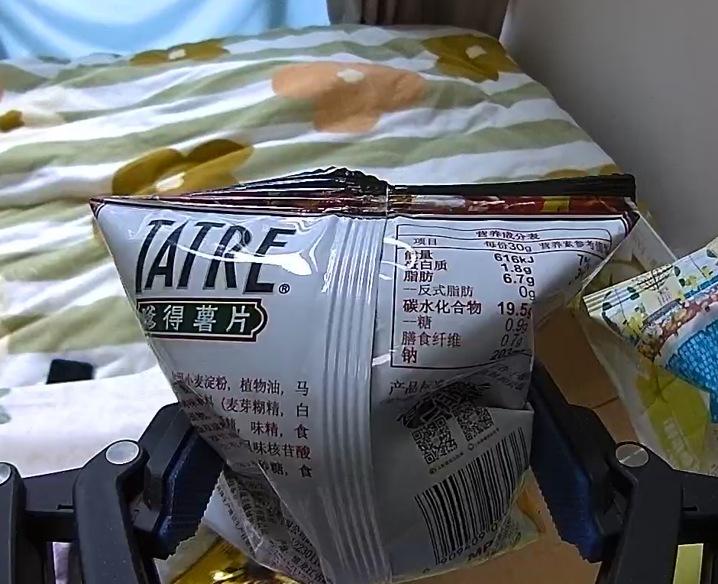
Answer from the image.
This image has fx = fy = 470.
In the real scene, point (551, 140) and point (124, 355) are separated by 32.7 in, point to point.
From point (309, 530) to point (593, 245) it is 3.0 in.
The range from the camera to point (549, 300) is 3.1 in.
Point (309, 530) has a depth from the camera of 3.3 in.
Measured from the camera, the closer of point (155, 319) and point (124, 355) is point (155, 319).
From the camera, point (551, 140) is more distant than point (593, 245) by 29.6 in.
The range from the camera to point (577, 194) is 3.6 in.
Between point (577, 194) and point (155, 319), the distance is 3.5 in.
